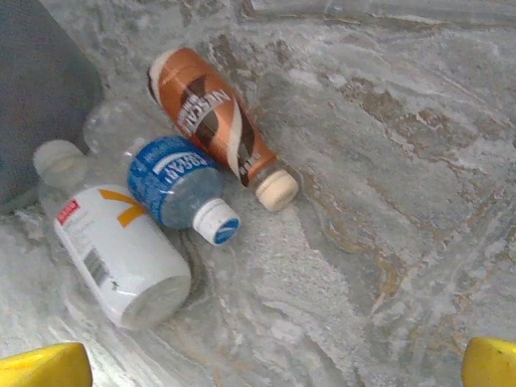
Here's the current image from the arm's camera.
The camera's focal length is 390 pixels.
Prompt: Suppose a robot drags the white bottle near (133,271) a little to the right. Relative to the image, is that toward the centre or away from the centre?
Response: toward the centre

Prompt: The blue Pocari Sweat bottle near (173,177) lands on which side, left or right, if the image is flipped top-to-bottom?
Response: left

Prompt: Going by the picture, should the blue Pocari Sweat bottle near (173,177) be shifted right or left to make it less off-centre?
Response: right

